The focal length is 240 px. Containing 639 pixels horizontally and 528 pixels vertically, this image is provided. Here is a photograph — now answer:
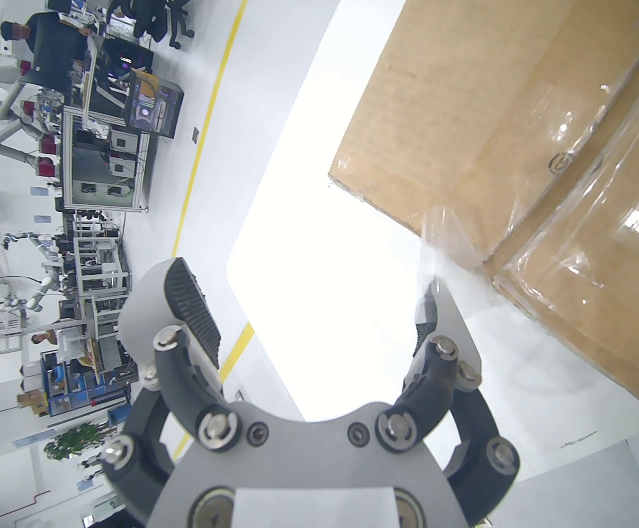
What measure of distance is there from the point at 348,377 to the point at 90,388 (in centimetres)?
609.4

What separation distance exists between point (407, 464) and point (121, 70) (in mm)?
4092

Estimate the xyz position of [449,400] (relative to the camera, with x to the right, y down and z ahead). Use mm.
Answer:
(43, 42, 72)

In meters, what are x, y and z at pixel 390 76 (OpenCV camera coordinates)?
(0.048, -0.114, 0.137)

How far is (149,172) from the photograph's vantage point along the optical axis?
9.851 ft

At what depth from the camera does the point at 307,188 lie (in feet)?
1.352

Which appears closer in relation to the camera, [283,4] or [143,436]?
[143,436]

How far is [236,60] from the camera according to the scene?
156.8cm

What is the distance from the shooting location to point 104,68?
2060mm

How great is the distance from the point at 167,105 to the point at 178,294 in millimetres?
2920

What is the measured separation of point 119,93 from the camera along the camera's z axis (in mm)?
2131

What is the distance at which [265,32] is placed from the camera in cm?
135.2

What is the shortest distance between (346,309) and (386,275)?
0.088 meters

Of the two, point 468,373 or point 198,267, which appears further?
point 198,267

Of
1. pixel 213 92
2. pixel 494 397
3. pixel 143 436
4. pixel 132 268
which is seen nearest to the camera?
pixel 143 436

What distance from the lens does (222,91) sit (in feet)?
5.637

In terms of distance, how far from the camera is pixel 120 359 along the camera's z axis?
167.14 inches

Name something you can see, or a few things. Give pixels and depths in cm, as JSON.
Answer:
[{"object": "box", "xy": [449, 100], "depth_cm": 11.6}]
